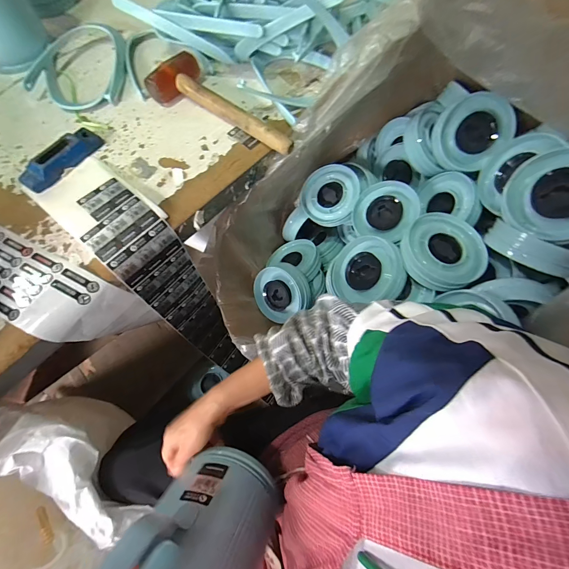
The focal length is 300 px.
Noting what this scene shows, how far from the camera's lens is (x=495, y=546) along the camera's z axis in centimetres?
13.3

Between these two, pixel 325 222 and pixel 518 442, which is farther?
pixel 325 222

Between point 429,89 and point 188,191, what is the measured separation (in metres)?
0.573

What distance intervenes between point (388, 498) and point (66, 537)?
590 millimetres

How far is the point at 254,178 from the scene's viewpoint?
1.763 ft

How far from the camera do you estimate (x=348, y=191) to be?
0.692m

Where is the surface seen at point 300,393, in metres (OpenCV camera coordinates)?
(0.020, 0.138, 0.380)

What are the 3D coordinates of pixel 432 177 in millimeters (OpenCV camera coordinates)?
(310, -223, 642)

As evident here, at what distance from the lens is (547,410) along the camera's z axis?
0.133 meters

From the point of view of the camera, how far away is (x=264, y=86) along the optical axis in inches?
22.57

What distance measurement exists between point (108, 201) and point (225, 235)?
222 mm

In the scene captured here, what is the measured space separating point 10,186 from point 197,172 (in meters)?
0.299

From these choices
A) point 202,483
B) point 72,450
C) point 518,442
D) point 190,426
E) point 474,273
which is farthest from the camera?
point 474,273

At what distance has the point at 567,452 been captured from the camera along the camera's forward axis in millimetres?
124

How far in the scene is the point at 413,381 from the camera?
6.90 inches

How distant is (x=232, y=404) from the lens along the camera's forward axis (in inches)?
14.67

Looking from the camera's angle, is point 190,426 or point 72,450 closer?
point 190,426

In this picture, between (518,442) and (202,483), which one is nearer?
(518,442)

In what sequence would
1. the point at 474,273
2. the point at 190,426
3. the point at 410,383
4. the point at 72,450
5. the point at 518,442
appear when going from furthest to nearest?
the point at 474,273 > the point at 72,450 > the point at 190,426 > the point at 410,383 > the point at 518,442

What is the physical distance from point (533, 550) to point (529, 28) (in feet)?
1.881

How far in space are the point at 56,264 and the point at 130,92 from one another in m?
0.364

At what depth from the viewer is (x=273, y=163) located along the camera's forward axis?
1.787 feet

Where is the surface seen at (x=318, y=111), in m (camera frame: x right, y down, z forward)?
(0.055, -0.278, 0.497)
